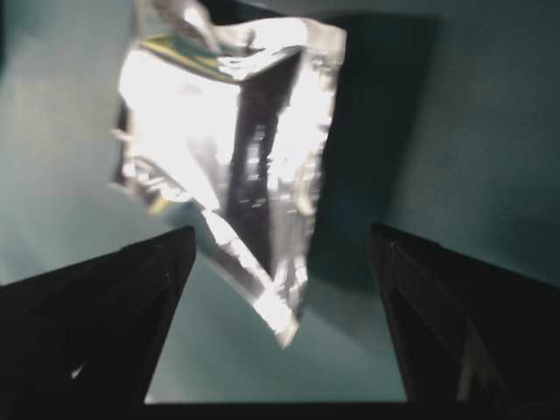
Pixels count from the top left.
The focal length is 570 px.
- How far back from the lens is the bag at <223, 149>, in centimetres?
= 24.9
- The bag at <223, 149> and the surface at <457, 191>: distance, in centimetres?
= 11.3
- Pick the farther one: the surface at <465, 58> or the surface at <101, 394>.
= surface at <465, 58>
